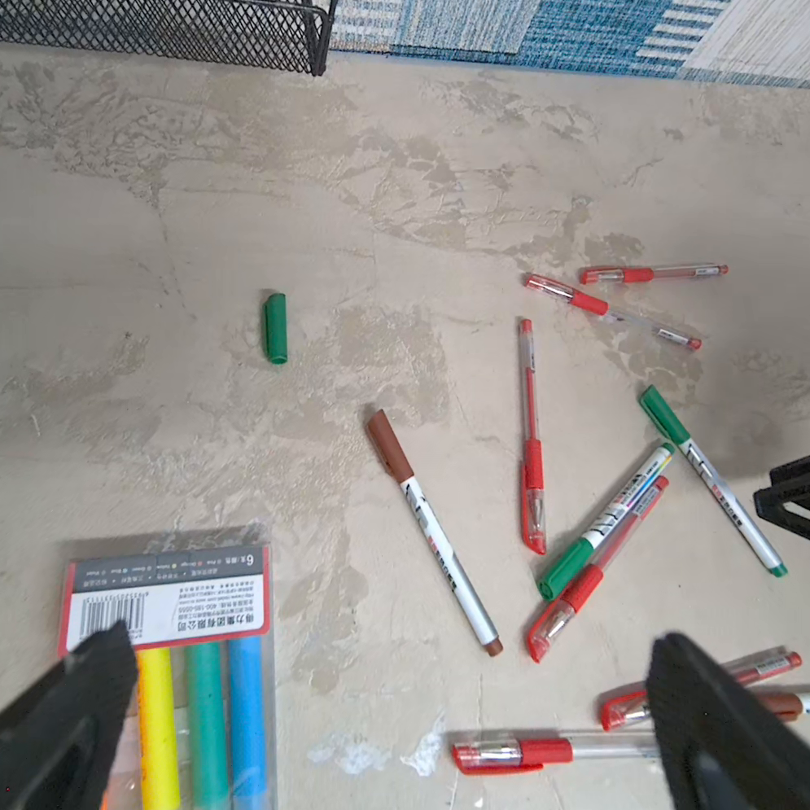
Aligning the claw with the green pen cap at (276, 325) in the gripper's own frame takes 72 mm left and 48 mm down.
